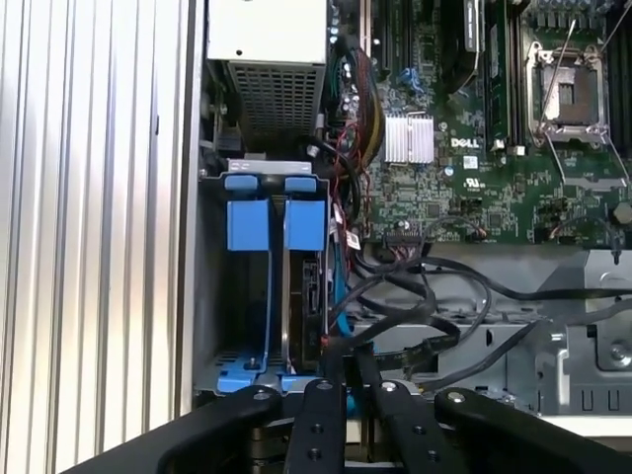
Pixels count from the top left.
Any power-supply box in view? (Y/N) Answer: Y
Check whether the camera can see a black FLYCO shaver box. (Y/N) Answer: N
Less than 7 in between the lens and the motherboard located at (473, 147)? (Y/N) Answer: N
